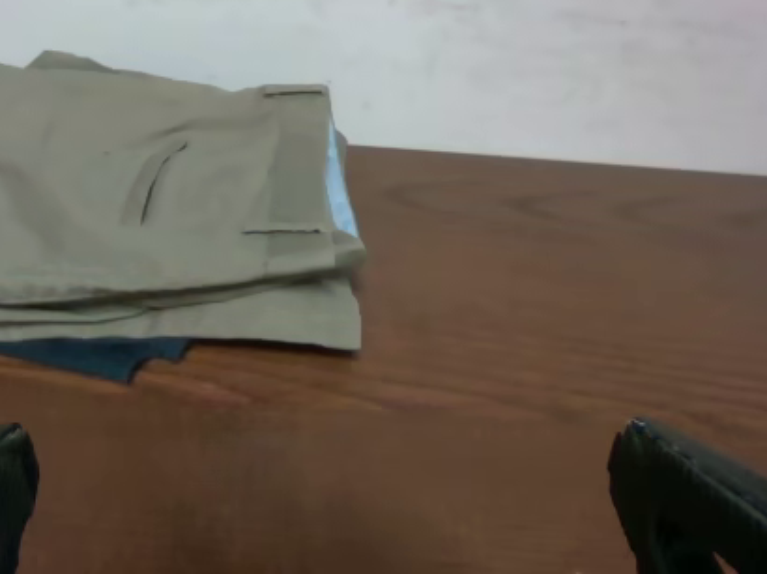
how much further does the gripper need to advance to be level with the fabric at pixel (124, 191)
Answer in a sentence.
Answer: The fabric at pixel (124, 191) lies ahead of the gripper tips, along the gripper axis, by 263mm.
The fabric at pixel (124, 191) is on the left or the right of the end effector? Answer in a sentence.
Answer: Aligning the TCP with the fabric at pixel (124, 191) requires a shift to the left.
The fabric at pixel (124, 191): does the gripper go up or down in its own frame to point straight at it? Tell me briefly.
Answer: It's down.
